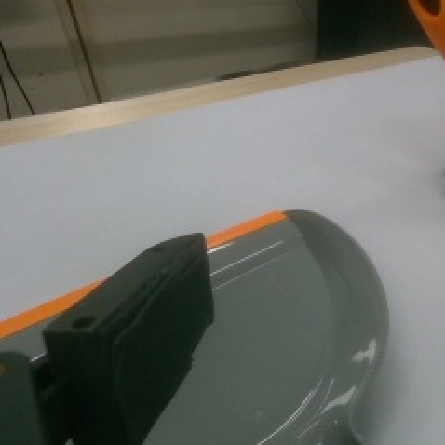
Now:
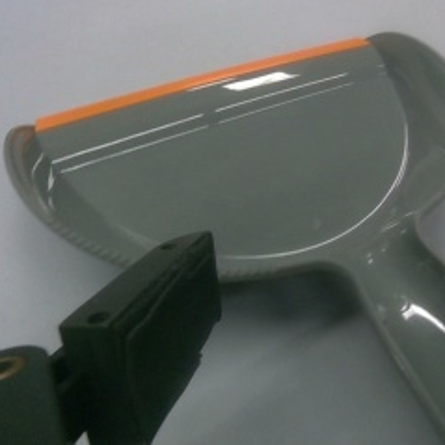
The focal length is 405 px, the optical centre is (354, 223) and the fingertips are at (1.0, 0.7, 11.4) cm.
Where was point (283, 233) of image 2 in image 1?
[229, 433]
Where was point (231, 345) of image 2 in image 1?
out of view
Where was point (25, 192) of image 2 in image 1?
out of view
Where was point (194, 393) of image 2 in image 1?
out of view
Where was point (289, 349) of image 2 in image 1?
out of view
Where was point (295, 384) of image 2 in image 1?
out of view
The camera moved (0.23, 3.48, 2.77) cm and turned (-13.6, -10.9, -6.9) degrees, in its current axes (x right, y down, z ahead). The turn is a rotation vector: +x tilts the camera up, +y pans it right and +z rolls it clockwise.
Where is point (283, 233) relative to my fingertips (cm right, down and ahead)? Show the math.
Same point in image 1: (229, 433)
Lens distortion: small
Corrected for the turn = (229, 433) rotated by (13.6, 10.9, 6.9) degrees = (301, 307)
Disparity in y = 307 - 233 = 74 px
Pixels from centre = 307 - 223 = 84 px
Depth = (focal length · move down - pixels from centre · move ahead) / disparity = (405 · 3.48 - 84 · 2.77) / 74 = (1409.4 - 232.68) / 74 = 1176.72 / 74 = 15.9 cm
Right of the camera = (x - centre x) · depth / focal length = (283 - 354) · 15.9 / 405 = -2.8 cm
Down from the camera = (y - centre y) · depth / focal length = (233 - 223) · 15.9 / 405 = 0.4 cm
From the fingertips = (right, down, depth) - fingertips = (-2.8, 0.4, 15.9) - (1.0, 0.7, 11.4) = (-3.8, -0.3, 4.5) cm
Between the fingers? no
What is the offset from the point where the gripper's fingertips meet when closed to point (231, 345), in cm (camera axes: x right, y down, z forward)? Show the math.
Same point in image 1: out of view, so can't triangulate
Depth by eye ≈ 13.2 cm
Right of the camera = (x - centre x) · depth / focal length = (231 - 354) · 13.2 / 405 = -4.0 cm
Down from the camera = (y - centre y) · depth / focal length = (345 - 223) · 13.2 / 405 = 4.0 cm
From the fingertips = (right, down, depth) - fingertips = (-4.0, 4.0, 13.2) - (1.0, 0.7, 11.4) = (-5.0, 3.3, 1.8) cm
Between the fingers? no
